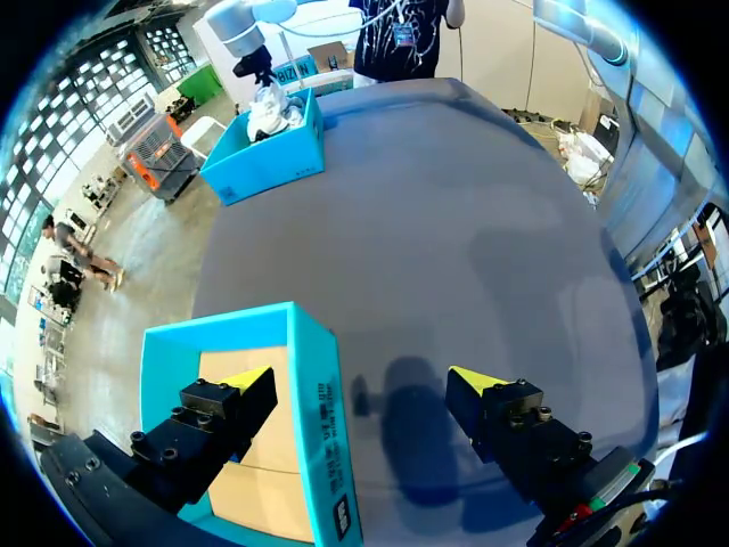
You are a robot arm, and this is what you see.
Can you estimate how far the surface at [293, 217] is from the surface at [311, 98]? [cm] Around 40.6 centimeters.
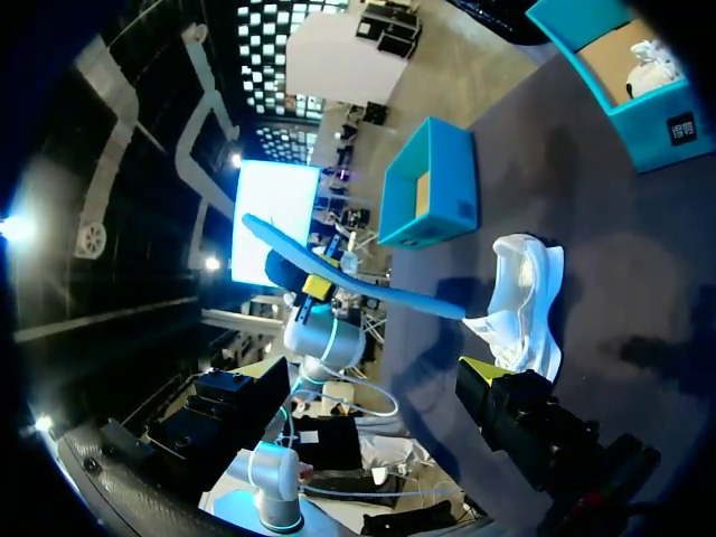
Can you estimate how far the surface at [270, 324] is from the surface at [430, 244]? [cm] Around 583.2 centimeters.
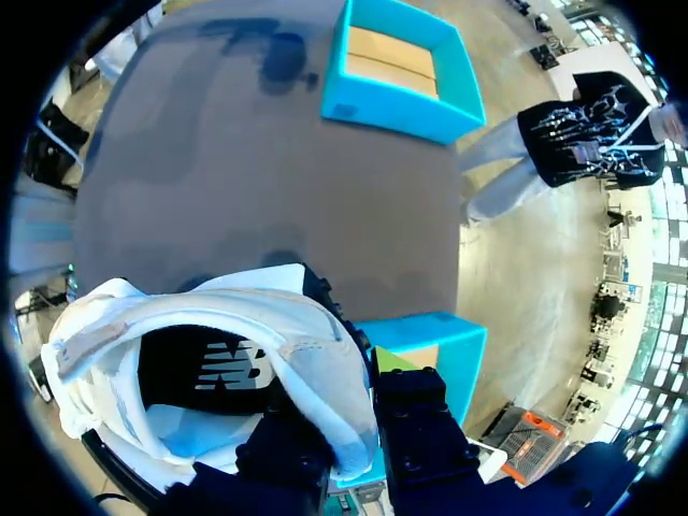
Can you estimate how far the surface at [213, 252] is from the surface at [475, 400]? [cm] Around 251.8 centimeters.
